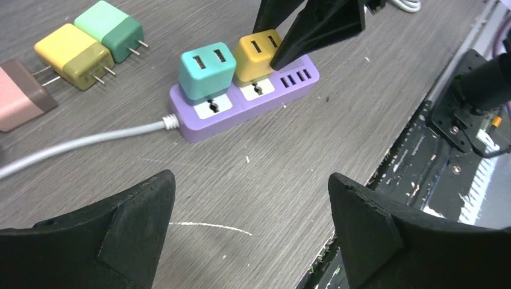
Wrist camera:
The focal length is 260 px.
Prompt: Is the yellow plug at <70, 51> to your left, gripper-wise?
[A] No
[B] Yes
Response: [B] Yes

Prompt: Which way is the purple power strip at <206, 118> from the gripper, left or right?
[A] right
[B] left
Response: [B] left

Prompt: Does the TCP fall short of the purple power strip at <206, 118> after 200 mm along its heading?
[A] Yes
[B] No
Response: [B] No

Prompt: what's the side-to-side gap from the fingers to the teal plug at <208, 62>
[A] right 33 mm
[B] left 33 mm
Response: [B] left 33 mm

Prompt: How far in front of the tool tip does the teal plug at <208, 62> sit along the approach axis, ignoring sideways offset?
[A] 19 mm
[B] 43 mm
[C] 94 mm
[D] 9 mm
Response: [C] 94 mm

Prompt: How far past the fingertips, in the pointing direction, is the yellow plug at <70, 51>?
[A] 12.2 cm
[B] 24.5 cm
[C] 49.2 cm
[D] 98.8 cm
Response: [A] 12.2 cm

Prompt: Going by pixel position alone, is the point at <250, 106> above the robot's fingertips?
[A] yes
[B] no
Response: [A] yes

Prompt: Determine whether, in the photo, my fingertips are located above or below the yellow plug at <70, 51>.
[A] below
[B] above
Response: [A] below

